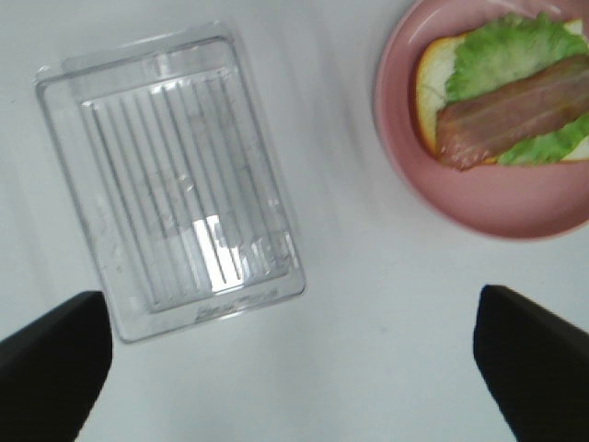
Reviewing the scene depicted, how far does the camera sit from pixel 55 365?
0.094m

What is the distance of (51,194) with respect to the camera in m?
0.347

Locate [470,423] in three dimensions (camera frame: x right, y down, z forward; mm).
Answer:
(144, 179, 369)

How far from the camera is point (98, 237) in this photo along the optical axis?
350mm

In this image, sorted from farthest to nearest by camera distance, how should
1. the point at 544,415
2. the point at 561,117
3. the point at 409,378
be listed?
the point at 409,378 → the point at 561,117 → the point at 544,415

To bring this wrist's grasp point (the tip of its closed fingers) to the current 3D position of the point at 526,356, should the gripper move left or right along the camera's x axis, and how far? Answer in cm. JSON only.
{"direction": "right", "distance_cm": 5.1}

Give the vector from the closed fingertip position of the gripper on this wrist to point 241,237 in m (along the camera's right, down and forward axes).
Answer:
(-0.040, -0.003, 0.236)

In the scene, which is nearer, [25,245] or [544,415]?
[544,415]

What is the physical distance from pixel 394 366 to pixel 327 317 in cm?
6.7

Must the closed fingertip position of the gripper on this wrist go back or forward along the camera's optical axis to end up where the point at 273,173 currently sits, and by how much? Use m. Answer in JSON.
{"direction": "forward", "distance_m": 0.236}

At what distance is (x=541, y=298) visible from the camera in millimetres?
372

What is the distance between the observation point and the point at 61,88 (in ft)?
1.032

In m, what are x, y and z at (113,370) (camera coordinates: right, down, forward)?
(-0.137, 0.131, 0.353)

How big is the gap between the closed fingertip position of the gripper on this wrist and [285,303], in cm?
24.5

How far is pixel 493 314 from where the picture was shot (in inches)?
4.39

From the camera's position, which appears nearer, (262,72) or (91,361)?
(91,361)

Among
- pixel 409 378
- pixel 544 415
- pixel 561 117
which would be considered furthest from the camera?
pixel 409 378

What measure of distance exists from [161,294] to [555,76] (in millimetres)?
338

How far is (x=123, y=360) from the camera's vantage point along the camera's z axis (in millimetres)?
353

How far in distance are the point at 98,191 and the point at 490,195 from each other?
30.5 cm

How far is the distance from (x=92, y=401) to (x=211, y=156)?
0.258 meters

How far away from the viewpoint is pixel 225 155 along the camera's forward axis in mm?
354

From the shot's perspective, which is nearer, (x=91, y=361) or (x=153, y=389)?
(x=91, y=361)

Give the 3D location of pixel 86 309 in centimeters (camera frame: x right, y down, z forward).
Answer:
(-4.8, 2.5, 10.7)

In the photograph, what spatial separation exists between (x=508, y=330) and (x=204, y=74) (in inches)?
11.85

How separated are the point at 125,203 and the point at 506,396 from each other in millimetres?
304

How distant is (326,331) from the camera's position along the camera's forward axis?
36.2 cm
